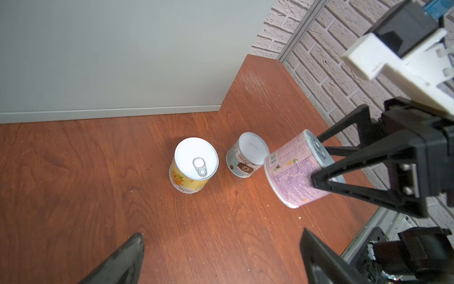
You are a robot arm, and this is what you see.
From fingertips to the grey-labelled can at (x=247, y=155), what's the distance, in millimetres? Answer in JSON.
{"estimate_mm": 232}

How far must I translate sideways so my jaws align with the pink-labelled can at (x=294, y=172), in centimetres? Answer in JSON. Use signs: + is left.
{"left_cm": -8.3}

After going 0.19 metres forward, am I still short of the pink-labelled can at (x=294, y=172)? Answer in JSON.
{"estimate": false}

